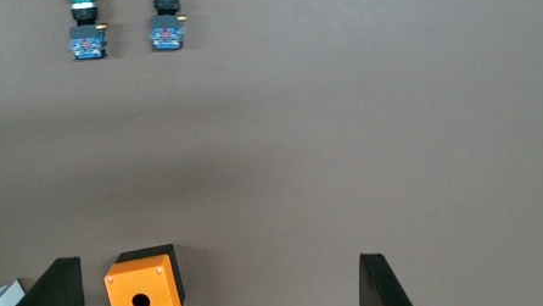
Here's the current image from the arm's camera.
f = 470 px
<question>If the end effector should aim straight at the orange box seen at (145, 290), what in-plane move is needed in cm?</question>
<answer>left: 11.1, down: 21.5</answer>
<question>Distance the end effector must still advance to draw level with the orange box seen at (145, 290) in cm? Number only.</question>
<answer>36.2</answer>
